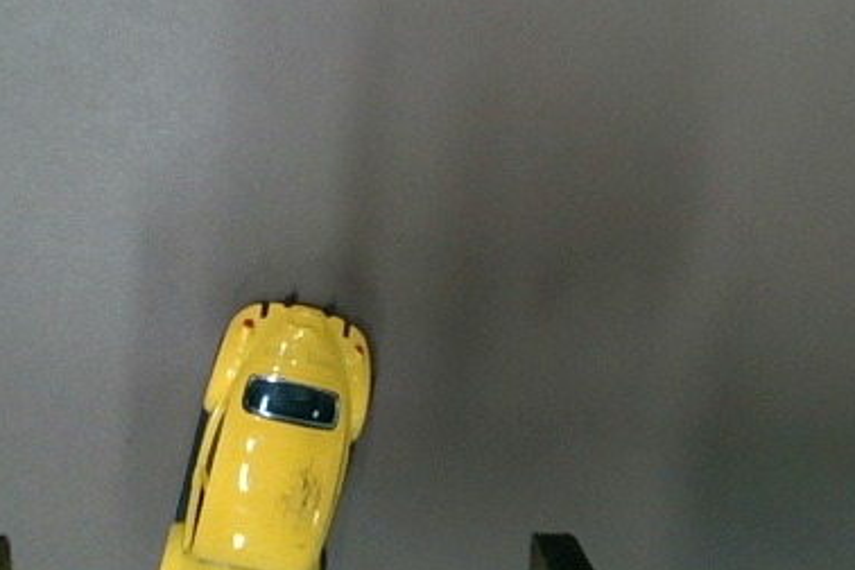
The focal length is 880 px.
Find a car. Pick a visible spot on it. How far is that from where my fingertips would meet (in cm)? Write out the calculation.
Where the fingertips would meet: at (273, 551), depth ≈ 16.4 cm
Car: at (288, 392), depth ≈ 23.6 cm
Forward = object depth − fingertip depth = 23.6 − 16.4 = 7.2 cm
Right of the fingertips ≈ 0.0 cm
Down from the fingertips ≈ -1.6 cm
Straight-line distance = √(forward² + right² + down²) = √(7.2² + 0.0² + (-1.6)²) = 7.4 cm
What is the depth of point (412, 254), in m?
0.26
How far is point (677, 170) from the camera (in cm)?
25.7
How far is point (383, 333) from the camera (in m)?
0.26
